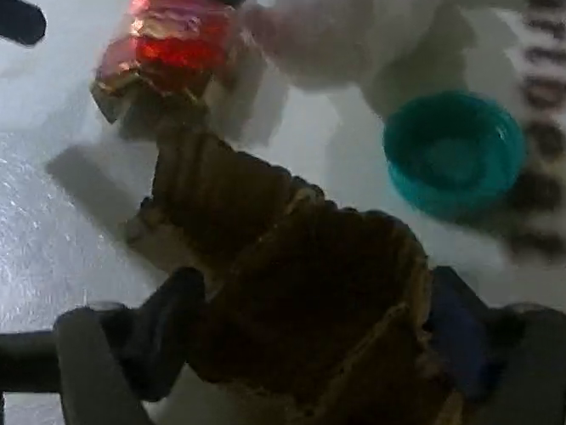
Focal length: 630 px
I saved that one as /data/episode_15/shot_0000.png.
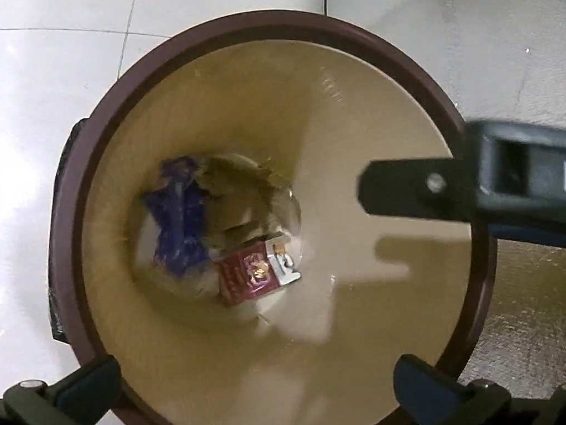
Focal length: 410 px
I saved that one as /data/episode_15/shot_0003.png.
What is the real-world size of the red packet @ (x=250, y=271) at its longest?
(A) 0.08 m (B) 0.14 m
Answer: A
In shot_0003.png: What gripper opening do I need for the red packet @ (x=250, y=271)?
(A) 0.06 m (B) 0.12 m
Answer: A
